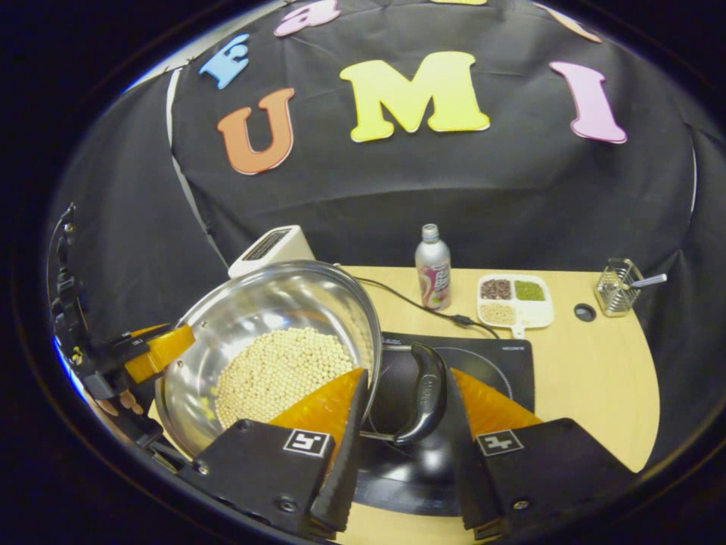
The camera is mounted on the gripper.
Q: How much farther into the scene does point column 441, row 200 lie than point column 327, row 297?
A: 34.0 cm
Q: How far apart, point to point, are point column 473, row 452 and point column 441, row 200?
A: 62.8 cm
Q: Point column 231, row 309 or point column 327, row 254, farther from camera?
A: point column 327, row 254
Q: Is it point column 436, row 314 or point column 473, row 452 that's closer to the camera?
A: point column 473, row 452
